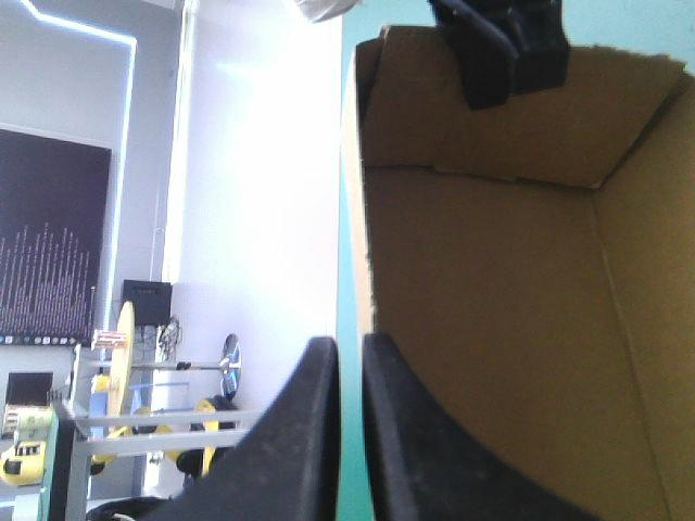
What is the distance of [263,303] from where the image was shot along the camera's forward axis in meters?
3.089

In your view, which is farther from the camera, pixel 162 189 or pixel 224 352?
pixel 162 189

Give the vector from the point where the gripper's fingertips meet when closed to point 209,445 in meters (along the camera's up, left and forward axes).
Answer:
(-0.788, 0.519, 1.970)

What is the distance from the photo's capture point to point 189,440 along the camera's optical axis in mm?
2030

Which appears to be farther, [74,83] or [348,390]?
[74,83]

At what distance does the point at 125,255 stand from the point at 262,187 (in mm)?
2114

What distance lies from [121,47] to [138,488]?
3.694m

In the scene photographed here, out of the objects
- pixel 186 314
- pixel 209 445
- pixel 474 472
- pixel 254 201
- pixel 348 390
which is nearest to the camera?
pixel 474 472

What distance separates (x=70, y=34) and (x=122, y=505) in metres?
3.632

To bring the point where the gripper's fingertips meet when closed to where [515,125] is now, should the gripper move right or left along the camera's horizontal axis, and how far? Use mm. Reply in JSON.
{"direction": "right", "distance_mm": 81}

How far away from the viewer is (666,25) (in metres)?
0.358

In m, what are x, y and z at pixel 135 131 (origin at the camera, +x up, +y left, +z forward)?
(0.906, 1.839, 4.781)

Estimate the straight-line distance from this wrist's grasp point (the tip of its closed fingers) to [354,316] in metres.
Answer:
0.565

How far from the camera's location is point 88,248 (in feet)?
15.546

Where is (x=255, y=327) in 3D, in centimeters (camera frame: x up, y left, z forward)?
(-54.6, 51.1, 313.8)

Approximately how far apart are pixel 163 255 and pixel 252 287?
2.032 meters

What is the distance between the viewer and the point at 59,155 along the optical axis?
4501mm

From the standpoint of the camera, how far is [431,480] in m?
0.065

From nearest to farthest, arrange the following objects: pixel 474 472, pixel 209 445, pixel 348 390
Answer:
1. pixel 474 472
2. pixel 348 390
3. pixel 209 445

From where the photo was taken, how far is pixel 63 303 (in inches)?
183.41

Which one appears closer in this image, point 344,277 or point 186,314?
point 344,277

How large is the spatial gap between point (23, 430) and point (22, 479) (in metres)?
0.605

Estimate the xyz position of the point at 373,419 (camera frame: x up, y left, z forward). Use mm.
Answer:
(-32, -5, 94)

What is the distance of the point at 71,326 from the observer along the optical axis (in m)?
4.663

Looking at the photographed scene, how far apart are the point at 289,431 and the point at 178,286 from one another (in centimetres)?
500.9

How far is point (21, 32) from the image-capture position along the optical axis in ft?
14.179

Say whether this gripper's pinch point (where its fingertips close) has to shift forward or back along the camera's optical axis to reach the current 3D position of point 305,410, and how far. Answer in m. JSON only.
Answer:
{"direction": "back", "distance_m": 0.035}
